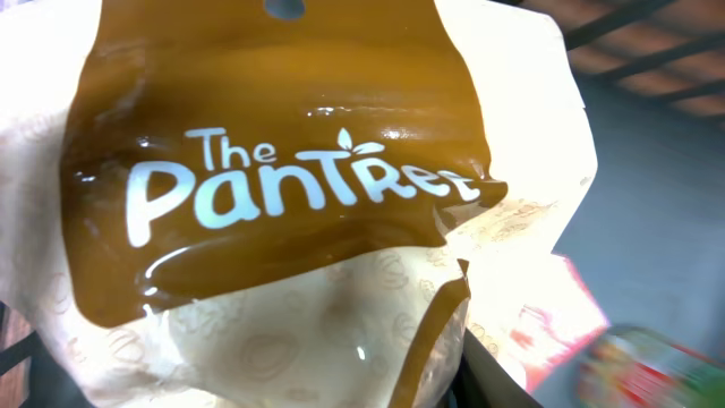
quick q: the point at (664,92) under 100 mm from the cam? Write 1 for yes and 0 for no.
0
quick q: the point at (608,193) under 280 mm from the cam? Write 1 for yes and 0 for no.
1
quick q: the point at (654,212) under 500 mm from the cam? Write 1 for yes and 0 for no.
1
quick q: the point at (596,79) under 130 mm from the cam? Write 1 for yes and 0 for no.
0
